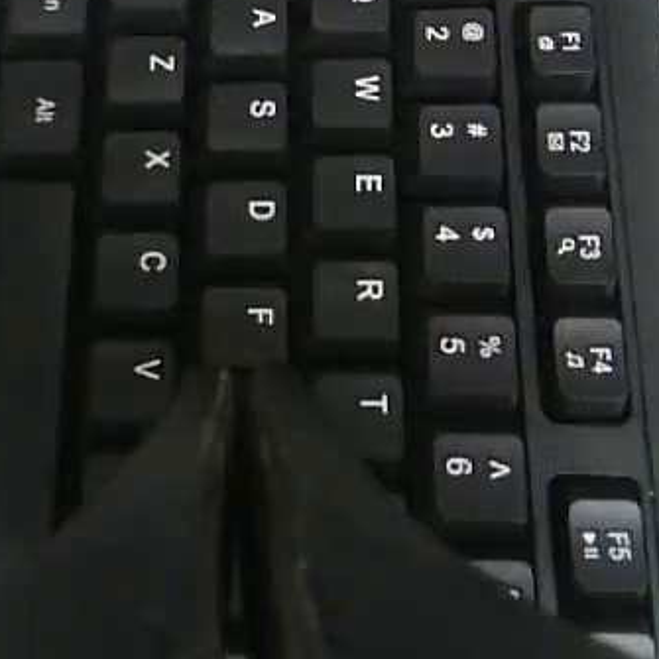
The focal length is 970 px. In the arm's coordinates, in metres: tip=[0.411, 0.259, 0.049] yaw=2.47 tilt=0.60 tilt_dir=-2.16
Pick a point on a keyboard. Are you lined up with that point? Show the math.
Keyboard: pixel (303, 95)
Spot straight below the gripper: (243, 478)
Gap right in the image ≈ 0.010 m
Gap up in the image ≈ 0.068 m
Image right, in the arm's axes = (cos(yaw), sin(yaw)) = (cos(2.47), sin(2.47)) = (-0.783, 0.622)
Image up, in the arm's axes = (-sin(yaw), cos(yaw)) = (-0.622, -0.783)
Move = gap right × image right + gap up × image up = 0.010 × (-0.783, 0.622) + 0.068 × (-0.622, -0.783) = (-0.050, -0.047) m
Target = tip + move = (0.411, 0.259) + (-0.050, -0.047) = (0.361, 0.212) m
Length of the move = √((-0.050)² + (-0.047)²) = 0.069 m
Lined up (within 0.02 m)? 0.069 ≥ 0.02, so no
